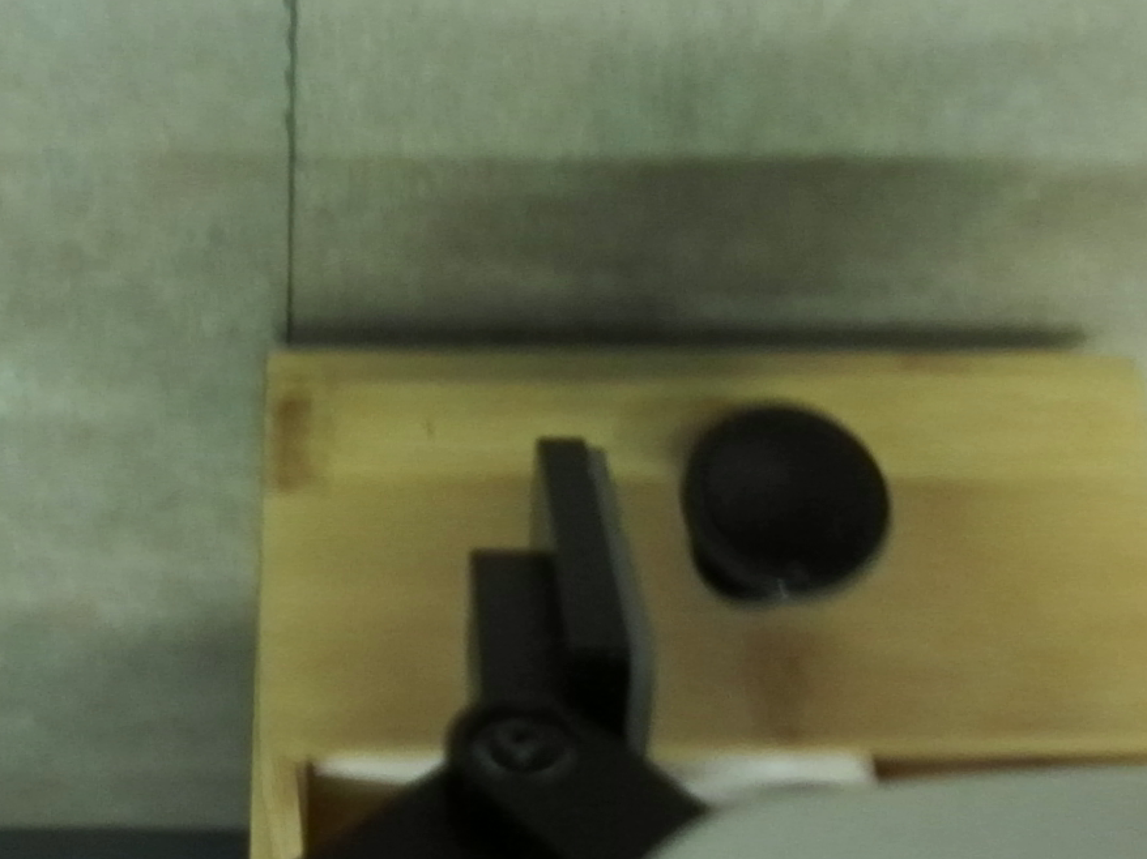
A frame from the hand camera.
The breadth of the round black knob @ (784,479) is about 0.03 m.
